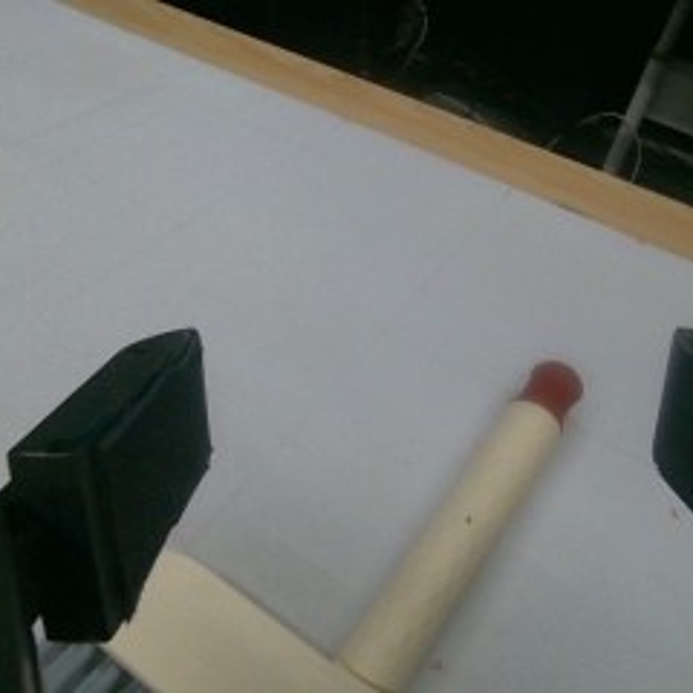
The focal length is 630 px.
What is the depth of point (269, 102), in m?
0.414
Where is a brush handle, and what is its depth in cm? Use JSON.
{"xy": [399, 628], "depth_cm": 17.8}
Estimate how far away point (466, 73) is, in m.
1.883
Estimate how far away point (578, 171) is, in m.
0.437
